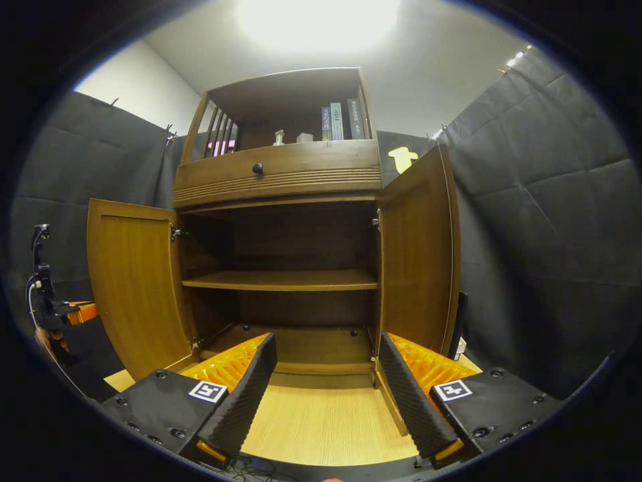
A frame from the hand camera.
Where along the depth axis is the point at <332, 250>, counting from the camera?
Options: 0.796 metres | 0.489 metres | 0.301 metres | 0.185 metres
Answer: 0.796 metres
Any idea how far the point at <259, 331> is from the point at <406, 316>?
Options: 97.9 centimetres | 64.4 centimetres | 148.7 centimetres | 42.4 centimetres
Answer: 64.4 centimetres
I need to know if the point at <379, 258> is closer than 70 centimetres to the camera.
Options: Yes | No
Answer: Yes
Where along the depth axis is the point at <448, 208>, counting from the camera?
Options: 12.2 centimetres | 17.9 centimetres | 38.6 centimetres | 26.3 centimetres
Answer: 17.9 centimetres
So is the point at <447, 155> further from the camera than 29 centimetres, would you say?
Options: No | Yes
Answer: No
